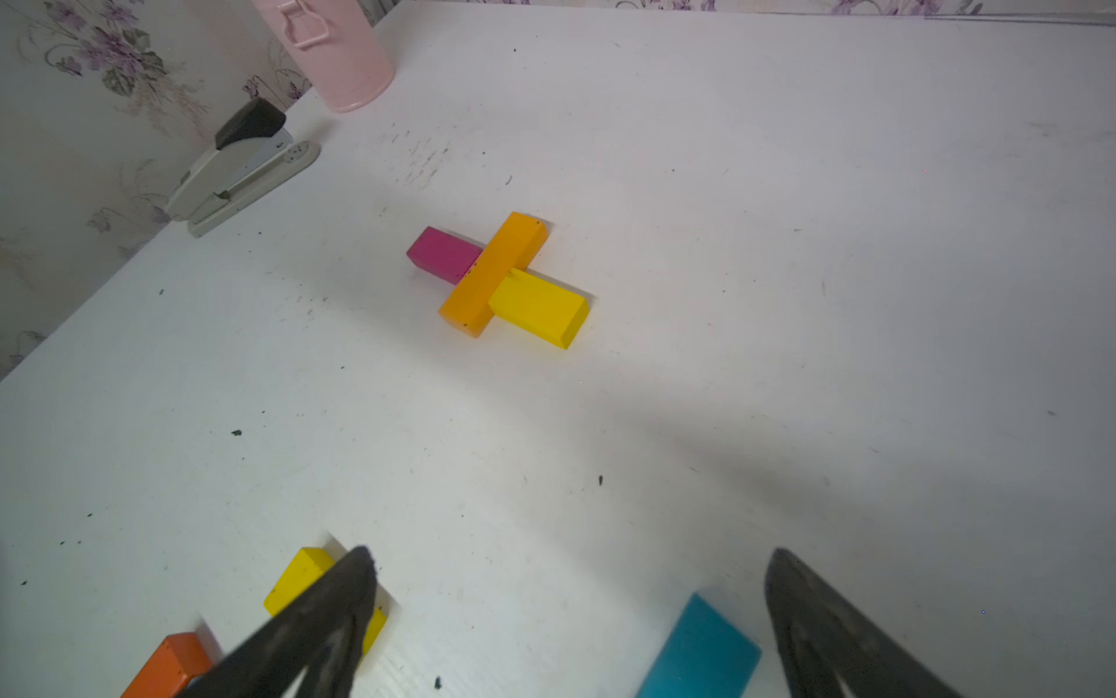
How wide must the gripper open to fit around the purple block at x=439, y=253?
About 3.2cm

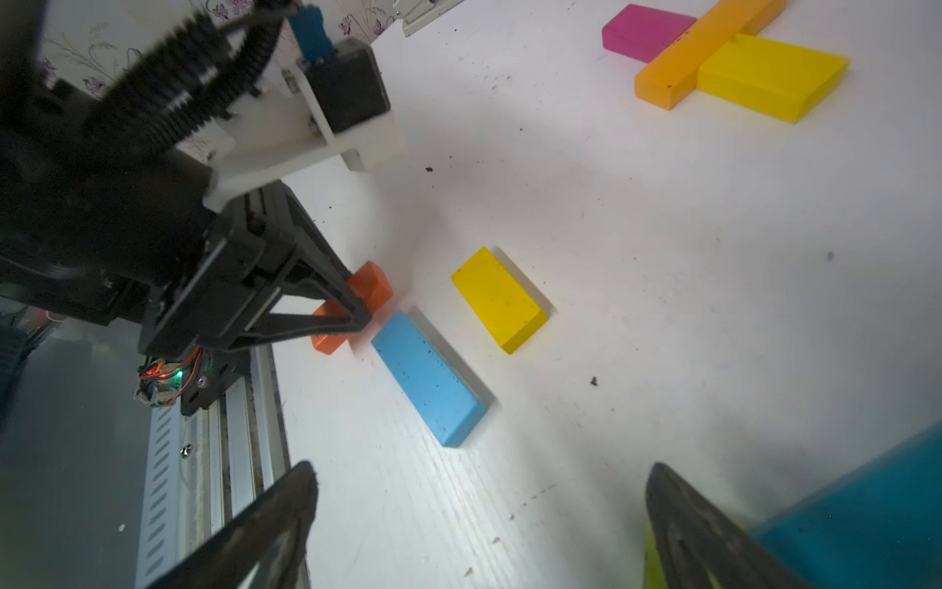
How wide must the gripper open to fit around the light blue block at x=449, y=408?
About 2.8cm

